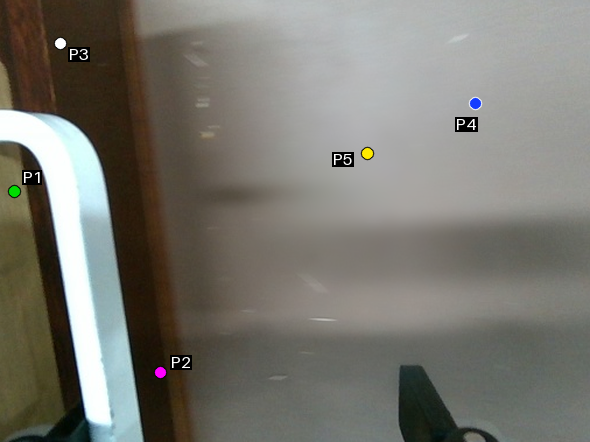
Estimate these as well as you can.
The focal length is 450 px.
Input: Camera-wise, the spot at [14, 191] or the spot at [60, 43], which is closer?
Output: the spot at [14, 191]
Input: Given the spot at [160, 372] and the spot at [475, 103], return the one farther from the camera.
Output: the spot at [160, 372]
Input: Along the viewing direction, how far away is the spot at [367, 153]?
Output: approx. 0.240 metres
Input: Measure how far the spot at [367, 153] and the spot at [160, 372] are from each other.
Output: approx. 0.173 metres
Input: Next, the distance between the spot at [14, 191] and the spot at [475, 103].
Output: approx. 0.202 metres
